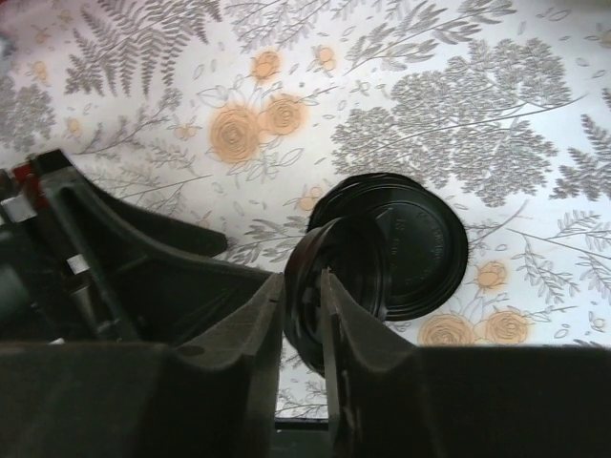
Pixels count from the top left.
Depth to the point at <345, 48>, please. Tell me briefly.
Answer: From the viewpoint of this photo, the point at <345, 48> is 26.1 cm away.
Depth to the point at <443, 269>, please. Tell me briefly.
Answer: From where the picture was taken, the point at <443, 269> is about 22.2 cm away.
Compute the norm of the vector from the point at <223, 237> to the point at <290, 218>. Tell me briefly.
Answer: A string stretched from the point at <223, 237> to the point at <290, 218> would measure 5.2 cm.
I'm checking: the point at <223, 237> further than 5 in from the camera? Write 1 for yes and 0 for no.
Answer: 1
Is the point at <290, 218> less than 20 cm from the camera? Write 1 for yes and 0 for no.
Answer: 0
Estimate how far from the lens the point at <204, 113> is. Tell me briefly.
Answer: From where the picture was taken, the point at <204, 113> is about 29.3 cm away.
